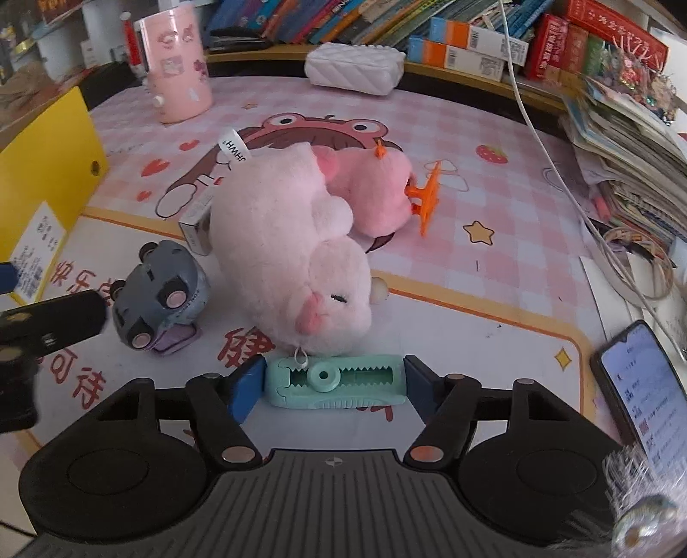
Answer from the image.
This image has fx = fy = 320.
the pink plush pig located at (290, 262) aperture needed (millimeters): 61
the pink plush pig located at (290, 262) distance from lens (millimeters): 133
